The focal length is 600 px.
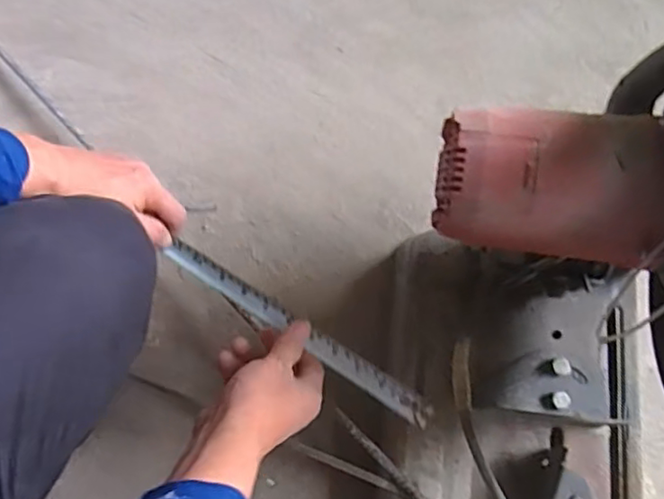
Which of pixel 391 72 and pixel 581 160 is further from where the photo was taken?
pixel 391 72

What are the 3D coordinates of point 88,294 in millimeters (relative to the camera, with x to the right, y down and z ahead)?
(-159, 30, 392)

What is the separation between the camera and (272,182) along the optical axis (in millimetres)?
784

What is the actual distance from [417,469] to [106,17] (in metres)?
0.728

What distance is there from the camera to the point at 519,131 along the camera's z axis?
1.250 ft

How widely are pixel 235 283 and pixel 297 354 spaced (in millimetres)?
103

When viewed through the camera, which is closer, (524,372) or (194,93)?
(524,372)

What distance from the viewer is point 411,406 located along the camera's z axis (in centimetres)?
53.1

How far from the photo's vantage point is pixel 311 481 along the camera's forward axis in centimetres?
65.9

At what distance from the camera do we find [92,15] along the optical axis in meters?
0.851

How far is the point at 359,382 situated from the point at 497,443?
7.31 inches

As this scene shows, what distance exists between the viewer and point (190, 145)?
78.8cm

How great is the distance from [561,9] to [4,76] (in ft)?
2.586

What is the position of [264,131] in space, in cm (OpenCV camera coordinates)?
(-9.1, -15.9, 80.5)

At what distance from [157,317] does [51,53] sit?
1.338ft

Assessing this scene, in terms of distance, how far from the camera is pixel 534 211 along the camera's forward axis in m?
0.381

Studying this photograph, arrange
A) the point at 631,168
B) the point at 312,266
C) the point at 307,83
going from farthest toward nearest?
the point at 307,83
the point at 312,266
the point at 631,168

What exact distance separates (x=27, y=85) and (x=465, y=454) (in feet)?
2.329

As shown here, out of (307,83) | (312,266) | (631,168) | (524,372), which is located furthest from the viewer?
(307,83)

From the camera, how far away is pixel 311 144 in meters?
0.805

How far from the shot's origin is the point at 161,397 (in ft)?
2.219

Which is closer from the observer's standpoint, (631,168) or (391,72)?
(631,168)

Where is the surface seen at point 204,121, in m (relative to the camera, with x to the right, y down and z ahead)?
(-0.169, -0.171, 0.798)
